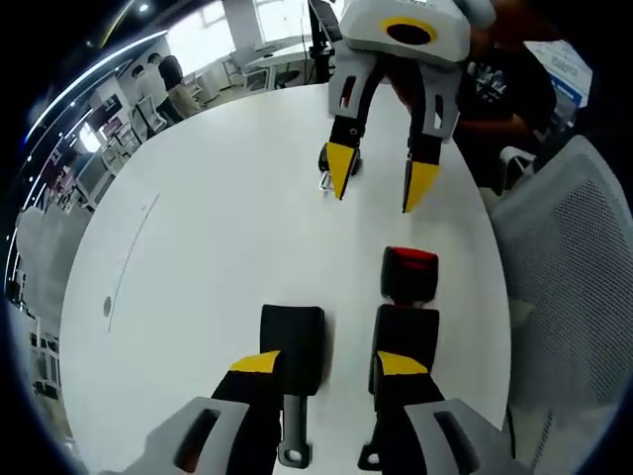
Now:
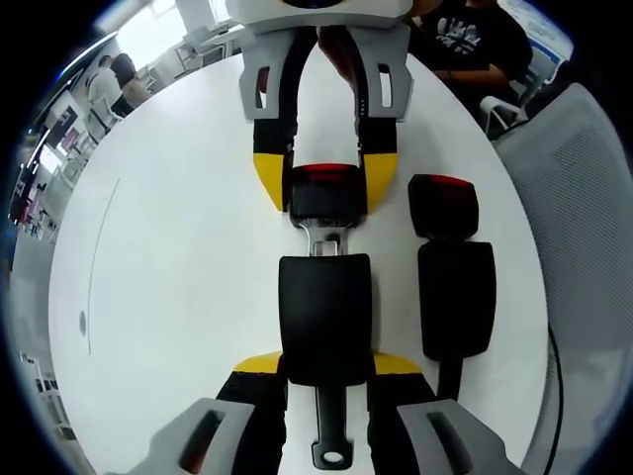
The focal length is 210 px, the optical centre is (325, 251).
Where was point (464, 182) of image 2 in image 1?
[429, 255]
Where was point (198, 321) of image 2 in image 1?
[212, 328]
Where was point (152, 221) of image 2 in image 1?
[187, 244]
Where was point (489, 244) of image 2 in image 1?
[437, 312]
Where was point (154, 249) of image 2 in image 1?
[186, 268]
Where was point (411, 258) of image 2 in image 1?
[375, 312]
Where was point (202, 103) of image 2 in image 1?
[237, 142]
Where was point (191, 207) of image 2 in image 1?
[219, 242]
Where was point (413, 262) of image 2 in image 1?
[376, 315]
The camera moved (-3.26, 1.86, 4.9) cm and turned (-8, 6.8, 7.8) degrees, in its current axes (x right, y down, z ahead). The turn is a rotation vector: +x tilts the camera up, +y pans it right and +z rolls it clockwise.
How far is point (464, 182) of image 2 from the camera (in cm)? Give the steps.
Match in image 1: (429, 255)
Lens distortion: too large to triangulate
Estimated depth ≈ 12.2 cm
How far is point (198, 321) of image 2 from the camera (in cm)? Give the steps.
Match in image 1: (212, 328)
Lens distortion: too large to triangulate
Estimated depth ≈ 13.4 cm
